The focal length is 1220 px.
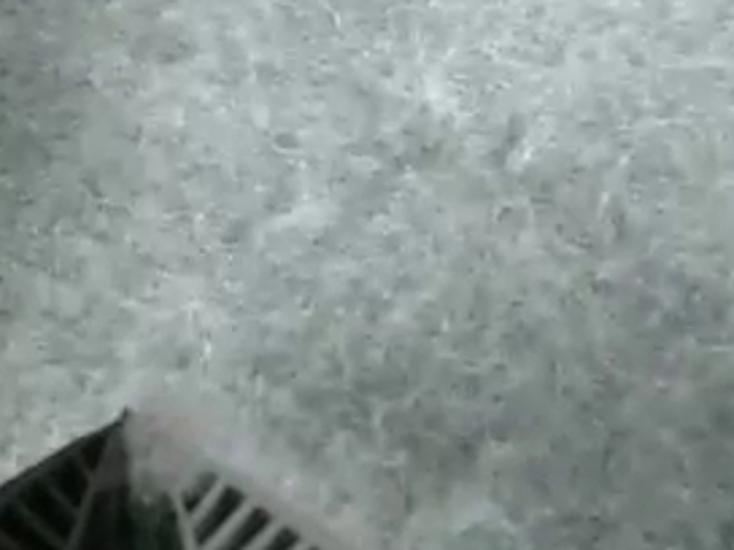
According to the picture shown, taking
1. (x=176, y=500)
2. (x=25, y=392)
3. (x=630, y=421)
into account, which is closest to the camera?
(x=176, y=500)

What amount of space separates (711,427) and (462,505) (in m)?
0.05

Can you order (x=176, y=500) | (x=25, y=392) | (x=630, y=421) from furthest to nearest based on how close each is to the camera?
(x=630, y=421), (x=25, y=392), (x=176, y=500)

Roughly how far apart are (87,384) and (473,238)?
7.2 centimetres

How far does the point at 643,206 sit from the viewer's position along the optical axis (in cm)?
22.7

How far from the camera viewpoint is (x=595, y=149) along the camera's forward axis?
227 mm

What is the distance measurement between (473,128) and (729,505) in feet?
0.26

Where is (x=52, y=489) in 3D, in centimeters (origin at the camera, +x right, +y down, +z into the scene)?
(-3.0, 2.1, 11.5)

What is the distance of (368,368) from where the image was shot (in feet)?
0.69

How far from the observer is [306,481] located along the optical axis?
0.20 metres

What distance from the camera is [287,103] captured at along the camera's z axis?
21.7 centimetres

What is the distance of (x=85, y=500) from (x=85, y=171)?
4.05 inches

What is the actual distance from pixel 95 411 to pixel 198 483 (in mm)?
89

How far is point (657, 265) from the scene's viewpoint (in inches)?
8.85

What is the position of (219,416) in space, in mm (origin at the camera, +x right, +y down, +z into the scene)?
(-25, 24, 202)

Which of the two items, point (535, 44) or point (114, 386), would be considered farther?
point (535, 44)

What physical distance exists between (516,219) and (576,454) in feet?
0.14

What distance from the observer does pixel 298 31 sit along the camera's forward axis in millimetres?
220

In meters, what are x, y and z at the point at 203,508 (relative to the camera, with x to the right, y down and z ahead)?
(-0.015, 0.021, 0.110)

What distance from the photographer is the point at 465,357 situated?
214mm

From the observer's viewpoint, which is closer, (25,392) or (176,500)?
(176,500)

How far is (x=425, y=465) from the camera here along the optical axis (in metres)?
0.21
